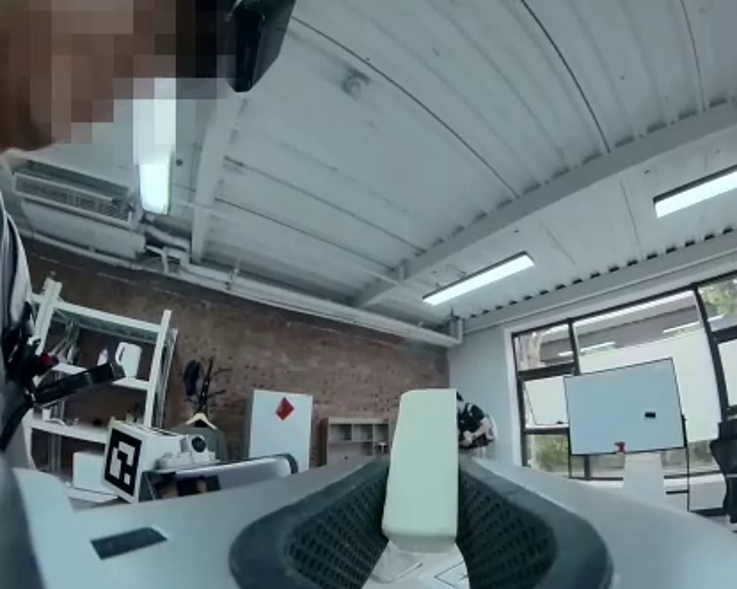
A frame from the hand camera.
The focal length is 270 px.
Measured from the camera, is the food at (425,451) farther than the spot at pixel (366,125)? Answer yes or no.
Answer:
no
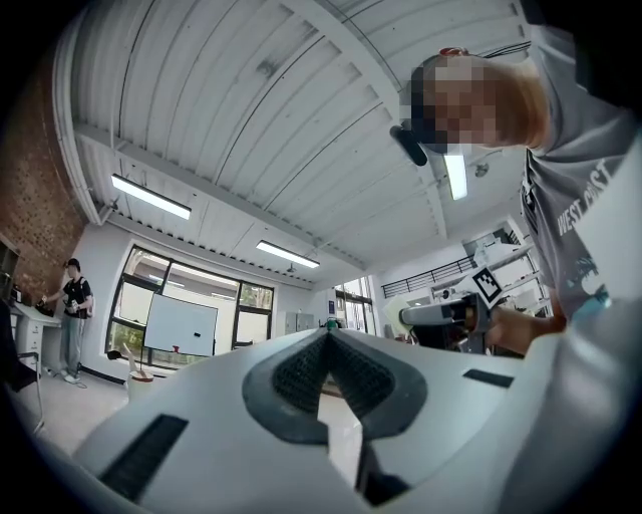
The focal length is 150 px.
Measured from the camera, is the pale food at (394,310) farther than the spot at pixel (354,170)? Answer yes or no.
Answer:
no
